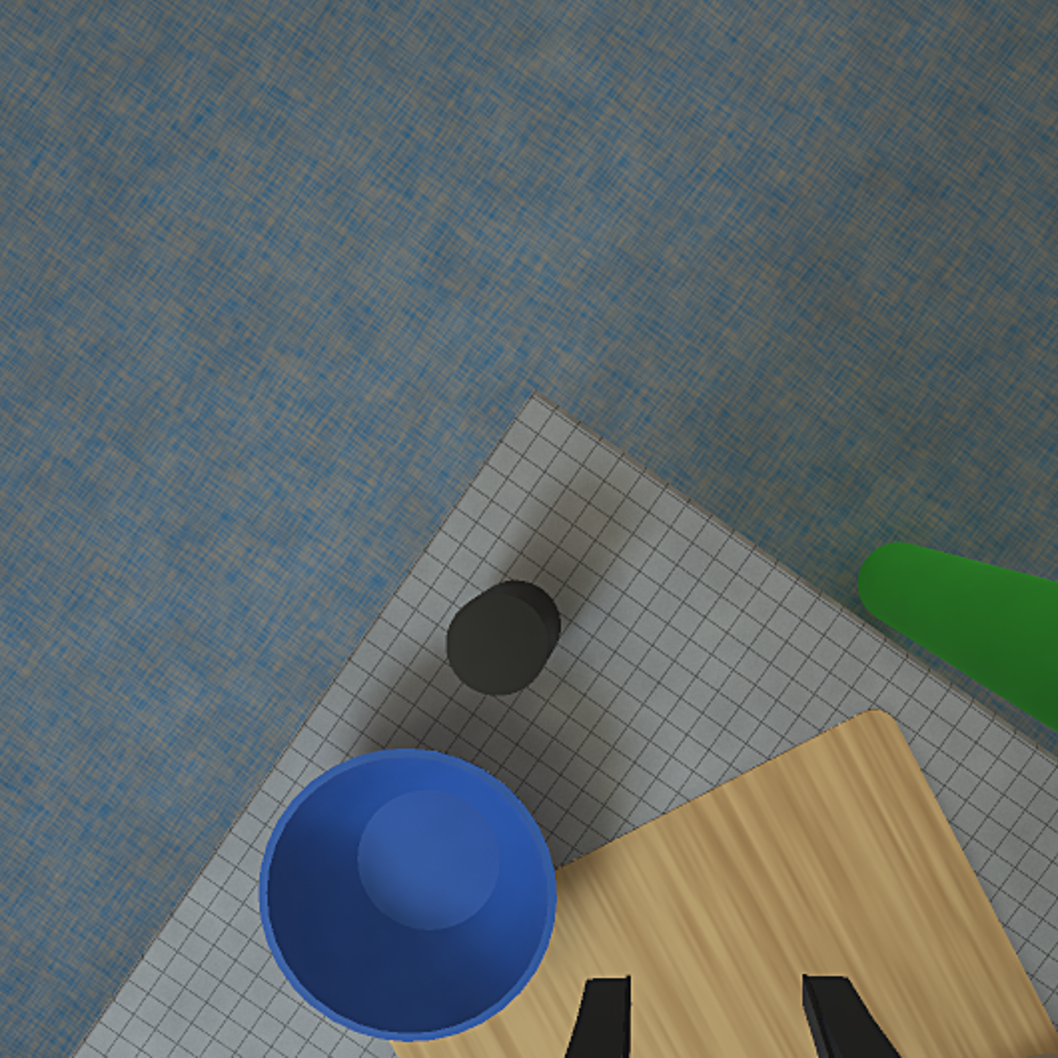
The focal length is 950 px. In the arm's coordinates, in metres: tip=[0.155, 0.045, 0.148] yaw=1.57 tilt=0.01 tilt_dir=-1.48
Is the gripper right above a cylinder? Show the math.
Cylinder: at (504, 637)
Spot straight below the gripper: (678, 667)
Gap right in the picture: about -0.059 m
Gap up in the picture: about 0.019 m
Picture right, in the arm's axes = (cos(yaw), sin(yaw)) = (cos(1.57), sin(1.57)) = (0.001, 1.000)
Picture up, in the arm's axes = (-sin(yaw), cos(yaw)) = (-1.000, 0.001)
Move = gap right * picture right + gap up * picture up = -0.059 * (0.001, 1.000) + 0.019 * (-1.000, 0.001) = (-0.019, -0.059) m
Goal = tip + move = (0.155, 0.045) + (-0.019, -0.059) = (0.136, -0.014) m
Length of the move = sqrt((-0.019)^2 + (-0.059)^2) = 0.062 m
Lined up (within 0.02 m)? 0.062 >= 0.02, so no
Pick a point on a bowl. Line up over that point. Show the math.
Bowl: at (408, 895)
Spot straight below the gripper: (678, 667)
Gap right in the picture: about -0.103 m
Gap up in the picture: about -0.086 m
Picture right, in the arm's axes = (cos(yaw), sin(yaw)) = (cos(1.57), sin(1.57)) = (0.001, 1.000)
Picture up, in the arm's axes = (-sin(yaw), cos(yaw)) = (-1.000, 0.001)
Move = gap right * picture right + gap up * picture up = -0.103 * (0.001, 1.000) + (-0.086) * (-1.000, 0.001) = (0.086, -0.103) m
Goal = tip + move = (0.155, 0.045) + (0.086, -0.103) = (0.241, -0.058) m
Length of the move = sqrt(0.086^2 + (-0.103)^2) = 0.134 m
Lined up to begin with (within 0.02 m)? 0.134 >= 0.02, so no
